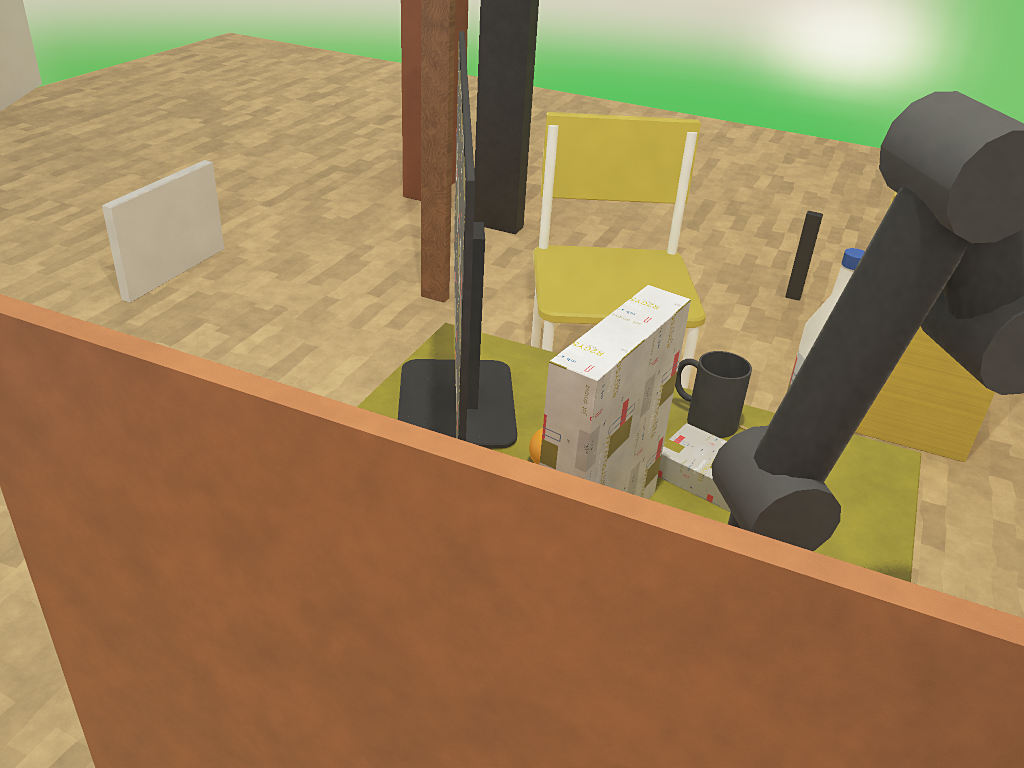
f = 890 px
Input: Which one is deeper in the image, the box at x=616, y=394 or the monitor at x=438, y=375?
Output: The monitor.
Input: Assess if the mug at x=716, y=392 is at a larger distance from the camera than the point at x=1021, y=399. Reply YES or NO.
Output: NO.
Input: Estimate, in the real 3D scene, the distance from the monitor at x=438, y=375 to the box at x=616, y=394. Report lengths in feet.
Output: Approximately 1.6 ft.
